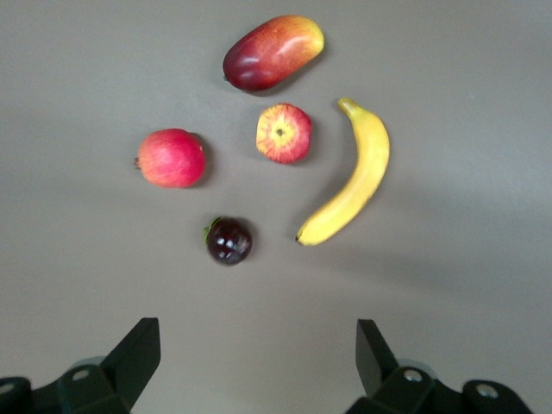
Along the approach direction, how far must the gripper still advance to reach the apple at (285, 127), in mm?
222

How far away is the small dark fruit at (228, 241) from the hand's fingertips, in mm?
259

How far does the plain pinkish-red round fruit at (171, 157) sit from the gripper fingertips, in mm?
282

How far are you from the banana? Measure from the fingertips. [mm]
272

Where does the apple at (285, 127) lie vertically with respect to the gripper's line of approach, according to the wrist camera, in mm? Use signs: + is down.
-137

